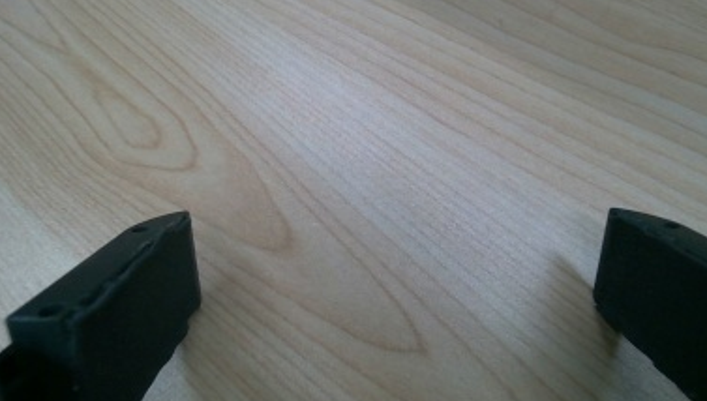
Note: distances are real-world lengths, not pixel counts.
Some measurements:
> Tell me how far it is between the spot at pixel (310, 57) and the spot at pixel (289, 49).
~0.7 centimetres
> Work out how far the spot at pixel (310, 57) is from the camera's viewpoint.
The camera is 12.8 centimetres from the spot at pixel (310, 57).
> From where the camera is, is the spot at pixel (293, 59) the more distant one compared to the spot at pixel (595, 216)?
Yes
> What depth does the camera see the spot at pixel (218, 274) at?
It's 9.8 centimetres away.
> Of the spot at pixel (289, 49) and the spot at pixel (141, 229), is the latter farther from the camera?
No
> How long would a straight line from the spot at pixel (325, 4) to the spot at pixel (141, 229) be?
About 10.2 centimetres.
